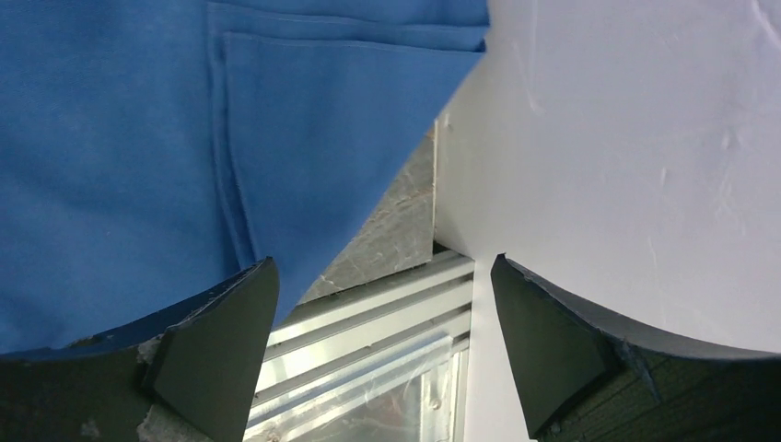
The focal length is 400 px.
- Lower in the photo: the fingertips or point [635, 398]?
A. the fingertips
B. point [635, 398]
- B
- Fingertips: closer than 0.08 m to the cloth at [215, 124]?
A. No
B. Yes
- A
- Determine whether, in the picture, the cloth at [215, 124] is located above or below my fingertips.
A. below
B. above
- B
